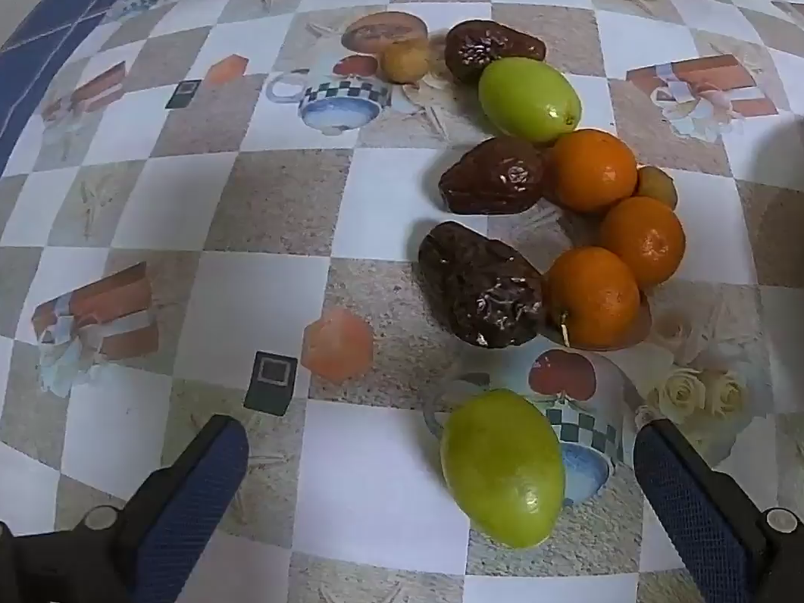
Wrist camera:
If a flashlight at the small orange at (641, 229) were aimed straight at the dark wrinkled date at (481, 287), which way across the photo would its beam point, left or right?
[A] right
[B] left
[B] left
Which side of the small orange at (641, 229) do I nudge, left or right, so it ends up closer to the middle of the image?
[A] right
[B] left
[A] right
